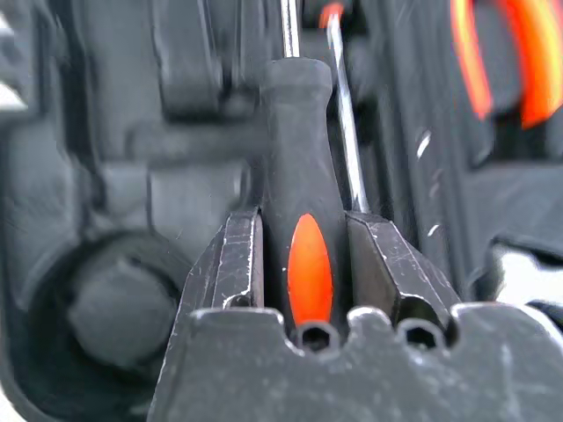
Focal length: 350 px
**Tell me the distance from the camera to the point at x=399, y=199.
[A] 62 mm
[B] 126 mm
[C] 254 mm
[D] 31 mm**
[B]

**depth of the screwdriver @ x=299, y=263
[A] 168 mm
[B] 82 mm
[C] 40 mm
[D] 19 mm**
[B]

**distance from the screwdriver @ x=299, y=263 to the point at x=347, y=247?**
14 mm

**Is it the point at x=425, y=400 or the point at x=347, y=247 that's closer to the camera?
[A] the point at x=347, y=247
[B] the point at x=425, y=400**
[B]

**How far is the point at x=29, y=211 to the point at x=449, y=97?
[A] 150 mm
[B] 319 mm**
[A]

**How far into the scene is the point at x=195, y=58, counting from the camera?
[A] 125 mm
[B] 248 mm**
[A]

